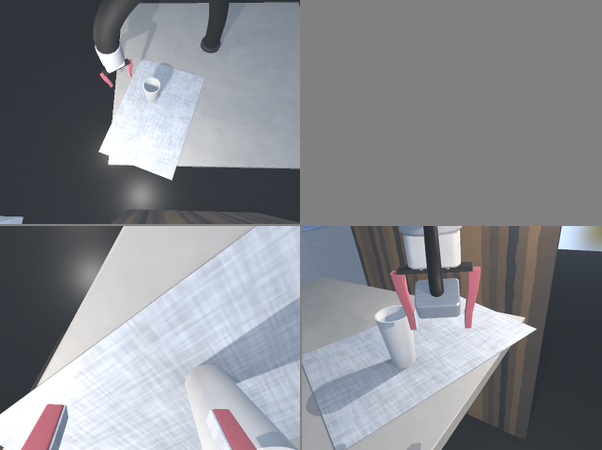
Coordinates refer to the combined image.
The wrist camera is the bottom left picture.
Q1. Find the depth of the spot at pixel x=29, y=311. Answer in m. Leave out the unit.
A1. 1.023

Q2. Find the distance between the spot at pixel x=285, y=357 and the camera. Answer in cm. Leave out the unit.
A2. 25.2

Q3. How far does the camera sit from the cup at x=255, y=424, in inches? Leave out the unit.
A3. 6.2

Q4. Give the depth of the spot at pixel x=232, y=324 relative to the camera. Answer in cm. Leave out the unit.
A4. 22.4

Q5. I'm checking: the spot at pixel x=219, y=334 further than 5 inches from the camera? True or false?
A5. True.

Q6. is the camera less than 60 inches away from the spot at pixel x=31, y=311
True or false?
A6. True.

